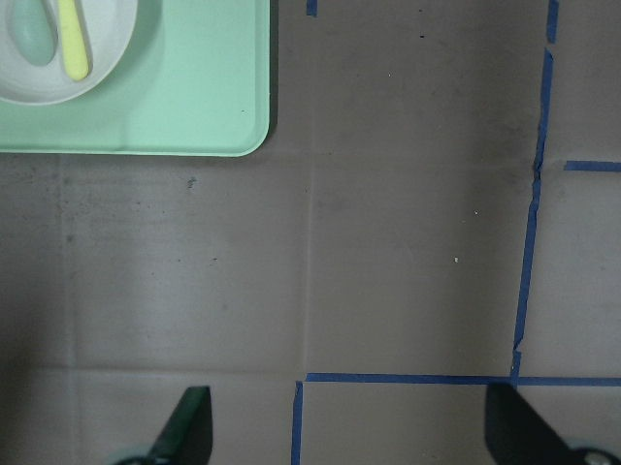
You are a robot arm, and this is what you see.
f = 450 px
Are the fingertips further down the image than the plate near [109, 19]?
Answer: yes
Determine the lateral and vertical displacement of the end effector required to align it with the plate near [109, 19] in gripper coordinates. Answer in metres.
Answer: left 0.21 m, then up 0.24 m
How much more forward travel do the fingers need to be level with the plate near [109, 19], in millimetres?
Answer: 293 mm
